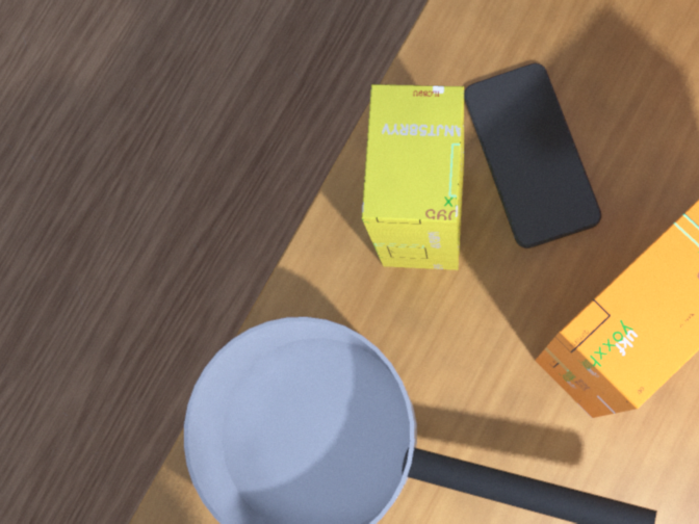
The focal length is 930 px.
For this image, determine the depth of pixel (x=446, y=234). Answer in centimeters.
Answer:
65.1 cm.
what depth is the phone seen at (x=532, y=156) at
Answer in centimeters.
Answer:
78.4 cm.
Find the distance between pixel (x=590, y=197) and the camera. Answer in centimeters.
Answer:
77.2 cm.
